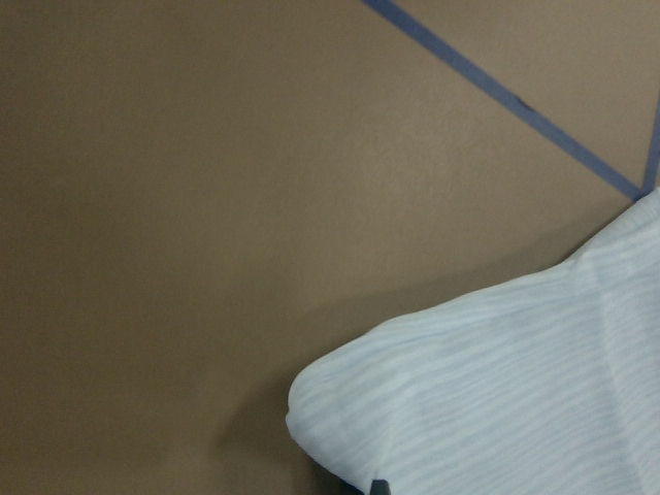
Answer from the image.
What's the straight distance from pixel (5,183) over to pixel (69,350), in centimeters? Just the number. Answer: 5.4
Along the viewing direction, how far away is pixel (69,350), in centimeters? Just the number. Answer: 14.6
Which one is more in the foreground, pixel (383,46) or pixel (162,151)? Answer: pixel (162,151)
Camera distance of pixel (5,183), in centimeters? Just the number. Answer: 14.5
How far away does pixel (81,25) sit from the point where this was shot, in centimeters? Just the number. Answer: 15.8
